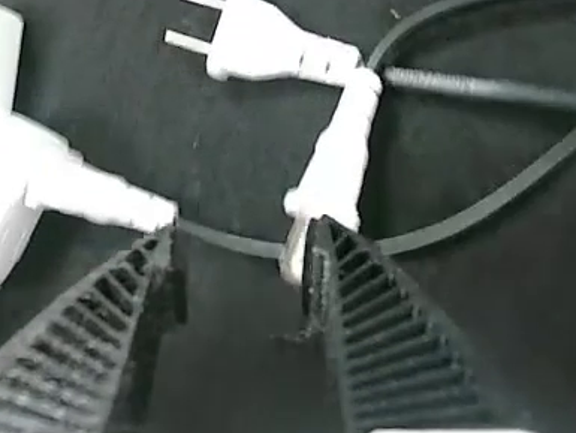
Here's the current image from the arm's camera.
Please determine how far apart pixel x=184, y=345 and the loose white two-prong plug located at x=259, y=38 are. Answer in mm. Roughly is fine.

85 mm.

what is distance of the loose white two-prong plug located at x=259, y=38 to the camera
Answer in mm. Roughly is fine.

177 mm.

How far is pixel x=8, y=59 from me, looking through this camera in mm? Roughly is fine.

192 mm.

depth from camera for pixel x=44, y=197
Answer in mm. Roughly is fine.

175 mm.

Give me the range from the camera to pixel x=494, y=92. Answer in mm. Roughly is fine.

168 mm.

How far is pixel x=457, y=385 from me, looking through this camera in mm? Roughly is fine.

92 mm.

